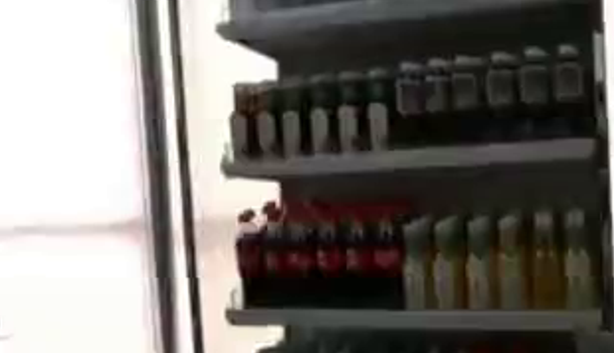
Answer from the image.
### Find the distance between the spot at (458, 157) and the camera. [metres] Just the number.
1.4

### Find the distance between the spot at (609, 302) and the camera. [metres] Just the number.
1.2

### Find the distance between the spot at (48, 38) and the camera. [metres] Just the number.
2.8

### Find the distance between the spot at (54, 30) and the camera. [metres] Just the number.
2.7

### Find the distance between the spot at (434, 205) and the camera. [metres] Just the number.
1.8

